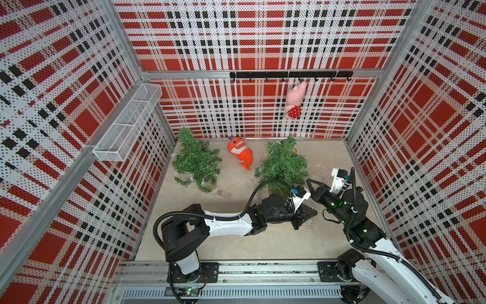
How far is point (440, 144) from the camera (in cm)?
66.3
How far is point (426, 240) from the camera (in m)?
0.725
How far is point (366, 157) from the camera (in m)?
1.097
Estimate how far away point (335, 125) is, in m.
1.208
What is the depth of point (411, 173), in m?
0.787
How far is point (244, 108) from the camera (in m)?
1.108
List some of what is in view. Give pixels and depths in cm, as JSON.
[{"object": "green christmas tree wooden base", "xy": [198, 162], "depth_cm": 77.6}, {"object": "red plush monster toy", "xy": [238, 147], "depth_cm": 108.8}, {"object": "pink plush pig toy", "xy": [295, 95], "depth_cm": 94.3}]
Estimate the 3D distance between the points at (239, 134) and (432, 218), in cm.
104.1
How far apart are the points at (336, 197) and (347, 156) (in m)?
0.629
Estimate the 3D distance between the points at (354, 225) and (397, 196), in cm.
47.4
